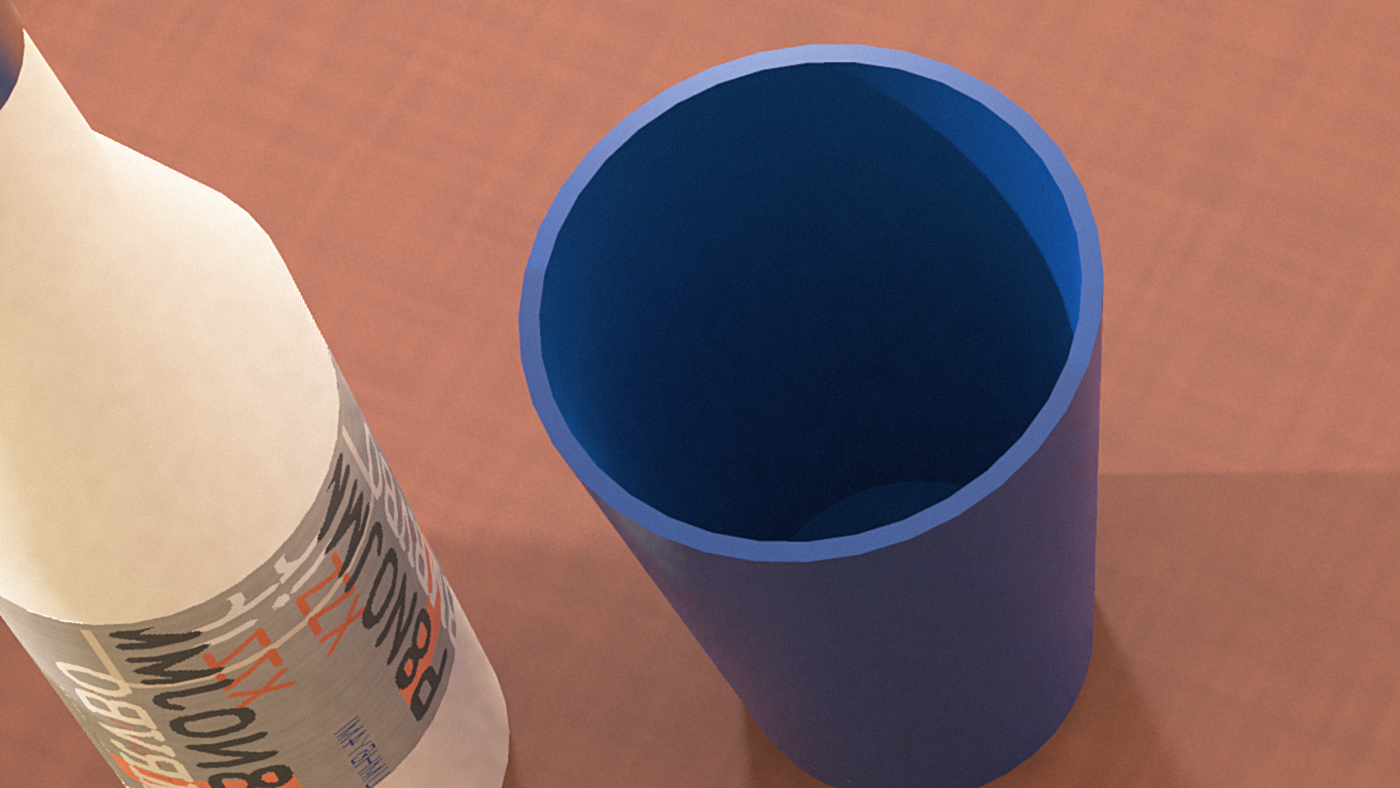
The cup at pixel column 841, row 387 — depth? It's 28.4 inches away.
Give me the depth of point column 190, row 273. The camera is 23.6 inches from point column 190, row 273.
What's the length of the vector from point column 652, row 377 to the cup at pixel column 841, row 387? My estimate is 1.8 inches.
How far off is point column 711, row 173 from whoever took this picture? Looks like 26.4 inches.
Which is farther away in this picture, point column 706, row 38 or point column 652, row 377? Looks like point column 706, row 38.
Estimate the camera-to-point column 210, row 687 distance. The camera is 25.6 inches from point column 210, row 687.
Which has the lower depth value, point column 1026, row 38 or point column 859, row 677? That's point column 859, row 677.
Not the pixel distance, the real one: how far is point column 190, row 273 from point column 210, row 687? Approximately 3.0 inches.
